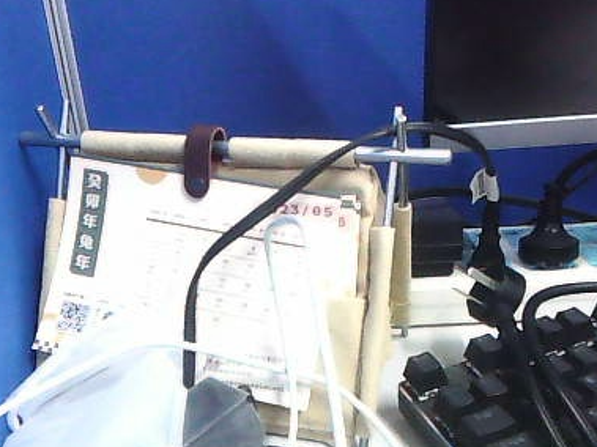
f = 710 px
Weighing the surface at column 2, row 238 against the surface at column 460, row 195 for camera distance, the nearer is the surface at column 2, row 238.
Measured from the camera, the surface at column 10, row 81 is 41 cm away.
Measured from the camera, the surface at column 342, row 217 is 36 cm away.
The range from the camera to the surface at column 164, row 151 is 39 cm.
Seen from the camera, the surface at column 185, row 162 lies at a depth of 38 cm.
